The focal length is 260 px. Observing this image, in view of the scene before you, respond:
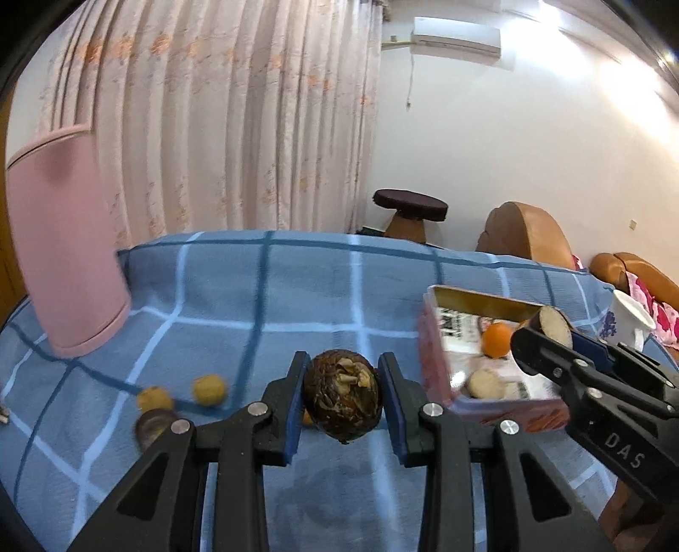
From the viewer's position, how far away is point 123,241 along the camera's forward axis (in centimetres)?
65.1

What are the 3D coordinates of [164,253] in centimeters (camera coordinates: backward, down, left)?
(-26.9, -4.9, 22.1)

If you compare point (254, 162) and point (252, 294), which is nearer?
point (252, 294)

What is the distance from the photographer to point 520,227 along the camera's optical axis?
1.115 meters

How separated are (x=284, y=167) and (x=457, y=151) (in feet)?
5.454

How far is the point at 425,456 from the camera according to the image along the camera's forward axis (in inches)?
2.47

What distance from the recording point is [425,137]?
203.1 centimetres

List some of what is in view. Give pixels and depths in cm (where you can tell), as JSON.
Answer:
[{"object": "pink cylindrical bin", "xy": [68, 254]}, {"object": "table", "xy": [263, 305], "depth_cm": 26.7}]

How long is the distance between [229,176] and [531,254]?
4.677 ft

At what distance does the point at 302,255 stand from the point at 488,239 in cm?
188.1

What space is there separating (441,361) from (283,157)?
137.1 centimetres

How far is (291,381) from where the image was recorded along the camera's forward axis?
0.306ft

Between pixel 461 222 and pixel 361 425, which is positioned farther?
pixel 461 222

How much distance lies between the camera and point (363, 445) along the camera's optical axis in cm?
15.8

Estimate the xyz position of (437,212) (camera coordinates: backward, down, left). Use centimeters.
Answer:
(-185.2, -61.9, -73.9)

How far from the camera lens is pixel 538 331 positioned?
11.1 centimetres

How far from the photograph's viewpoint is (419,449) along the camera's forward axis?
6.4 centimetres

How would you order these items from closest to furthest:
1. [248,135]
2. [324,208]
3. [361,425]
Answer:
[361,425], [248,135], [324,208]
